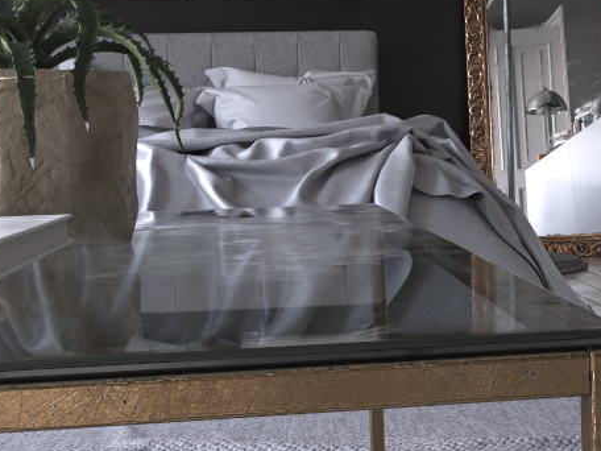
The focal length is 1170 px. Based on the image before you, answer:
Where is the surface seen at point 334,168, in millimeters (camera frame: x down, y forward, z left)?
(-192, 3916, -113)

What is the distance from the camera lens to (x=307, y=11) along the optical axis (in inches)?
257

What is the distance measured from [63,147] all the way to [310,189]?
2583 millimetres

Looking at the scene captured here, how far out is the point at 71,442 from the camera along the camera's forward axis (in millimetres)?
2786

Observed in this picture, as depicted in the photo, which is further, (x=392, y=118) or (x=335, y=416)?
(x=392, y=118)

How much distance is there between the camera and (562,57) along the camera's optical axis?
21.2 ft

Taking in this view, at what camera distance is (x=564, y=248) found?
6426 millimetres

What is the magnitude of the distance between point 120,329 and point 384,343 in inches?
6.7

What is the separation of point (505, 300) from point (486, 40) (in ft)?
19.2

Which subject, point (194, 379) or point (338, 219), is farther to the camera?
point (338, 219)

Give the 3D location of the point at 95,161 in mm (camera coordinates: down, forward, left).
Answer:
(-70, 1295, 219)

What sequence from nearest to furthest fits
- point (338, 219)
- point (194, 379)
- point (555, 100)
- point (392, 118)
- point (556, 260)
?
1. point (194, 379)
2. point (338, 219)
3. point (392, 118)
4. point (556, 260)
5. point (555, 100)

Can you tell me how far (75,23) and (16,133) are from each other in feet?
0.73

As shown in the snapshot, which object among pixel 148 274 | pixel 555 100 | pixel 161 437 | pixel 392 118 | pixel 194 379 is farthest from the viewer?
pixel 555 100

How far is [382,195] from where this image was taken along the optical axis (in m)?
3.77

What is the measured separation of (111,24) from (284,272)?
18.7 inches

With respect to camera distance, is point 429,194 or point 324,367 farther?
point 429,194

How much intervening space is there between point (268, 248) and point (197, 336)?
553 millimetres

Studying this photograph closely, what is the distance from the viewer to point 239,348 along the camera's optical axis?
61cm

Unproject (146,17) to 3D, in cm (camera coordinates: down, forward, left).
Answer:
(-114, 650, 83)

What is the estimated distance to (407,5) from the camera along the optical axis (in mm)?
6540

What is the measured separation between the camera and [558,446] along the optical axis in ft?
8.12

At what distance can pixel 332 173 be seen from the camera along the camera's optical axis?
3.89 metres
